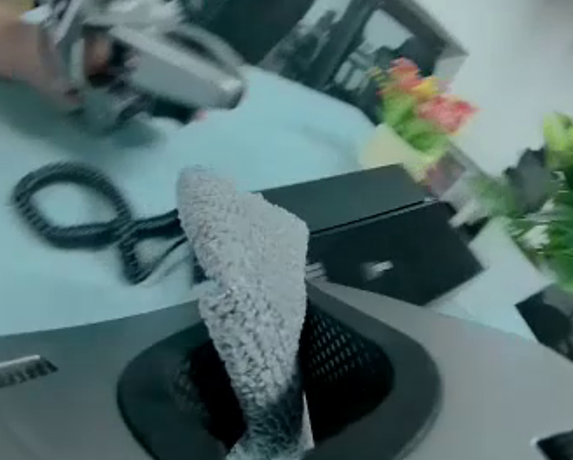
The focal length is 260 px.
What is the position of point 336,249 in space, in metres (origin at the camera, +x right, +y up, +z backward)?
(0.032, -0.013, -0.173)

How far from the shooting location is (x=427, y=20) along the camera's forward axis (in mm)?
1514

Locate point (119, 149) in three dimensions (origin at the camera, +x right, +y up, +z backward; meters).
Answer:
(-0.158, 0.067, -0.217)

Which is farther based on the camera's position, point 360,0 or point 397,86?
point 360,0

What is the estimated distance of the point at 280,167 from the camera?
32.7cm

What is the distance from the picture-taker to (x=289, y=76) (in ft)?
6.147

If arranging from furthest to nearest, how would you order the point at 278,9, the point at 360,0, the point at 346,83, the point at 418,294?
the point at 346,83
the point at 360,0
the point at 278,9
the point at 418,294

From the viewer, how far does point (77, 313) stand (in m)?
0.136

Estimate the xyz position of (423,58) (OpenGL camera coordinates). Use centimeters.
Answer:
(105.5, 122.2, -154.9)

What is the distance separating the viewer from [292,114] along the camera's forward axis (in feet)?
1.501

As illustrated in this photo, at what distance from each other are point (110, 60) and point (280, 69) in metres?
2.013

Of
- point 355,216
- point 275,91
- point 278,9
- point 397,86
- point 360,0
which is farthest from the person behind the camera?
point 360,0

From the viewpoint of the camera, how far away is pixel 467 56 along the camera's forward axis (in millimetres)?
1770

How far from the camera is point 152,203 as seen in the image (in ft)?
0.670

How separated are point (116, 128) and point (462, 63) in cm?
278.4

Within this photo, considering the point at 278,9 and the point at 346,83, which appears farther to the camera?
the point at 346,83

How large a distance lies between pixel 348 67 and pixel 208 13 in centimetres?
120.4

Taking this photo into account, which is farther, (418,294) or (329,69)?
(329,69)

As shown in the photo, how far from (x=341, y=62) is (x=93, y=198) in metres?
2.174

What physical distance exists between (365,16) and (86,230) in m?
2.179

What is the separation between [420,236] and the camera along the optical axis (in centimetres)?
18.2

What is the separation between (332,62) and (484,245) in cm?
196.2

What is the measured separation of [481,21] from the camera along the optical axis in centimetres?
148.3
